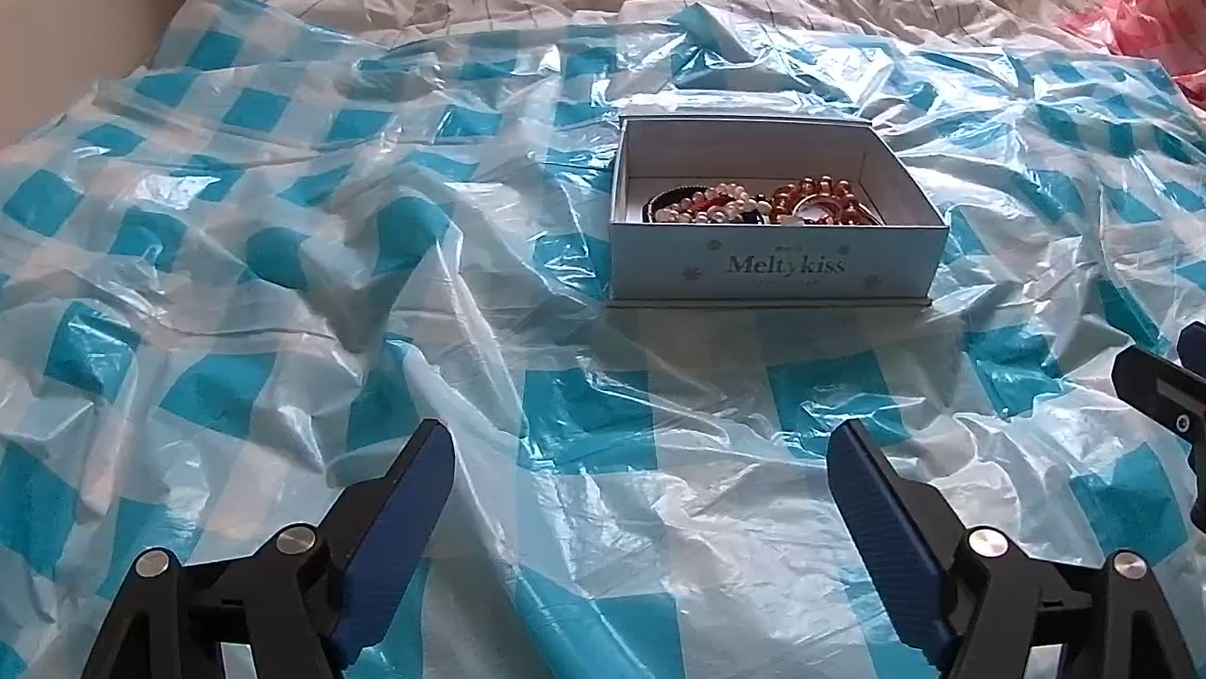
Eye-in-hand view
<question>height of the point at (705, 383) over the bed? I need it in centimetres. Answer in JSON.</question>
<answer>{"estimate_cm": 0}</answer>
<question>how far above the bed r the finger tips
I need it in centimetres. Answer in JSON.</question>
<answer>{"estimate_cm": 9}</answer>
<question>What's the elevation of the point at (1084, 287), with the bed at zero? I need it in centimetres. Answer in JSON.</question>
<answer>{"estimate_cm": 3}</answer>
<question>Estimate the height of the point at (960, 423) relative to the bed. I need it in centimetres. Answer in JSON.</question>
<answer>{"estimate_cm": 0}</answer>
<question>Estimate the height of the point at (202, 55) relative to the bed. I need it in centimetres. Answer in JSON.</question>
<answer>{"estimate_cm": 8}</answer>
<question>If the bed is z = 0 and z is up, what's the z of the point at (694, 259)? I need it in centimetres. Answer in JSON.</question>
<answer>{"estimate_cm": 2}</answer>
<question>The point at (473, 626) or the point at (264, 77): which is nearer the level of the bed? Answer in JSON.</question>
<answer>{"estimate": "point at (473, 626)"}</answer>
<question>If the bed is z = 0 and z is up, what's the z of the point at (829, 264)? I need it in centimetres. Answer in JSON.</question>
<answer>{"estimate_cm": 2}</answer>
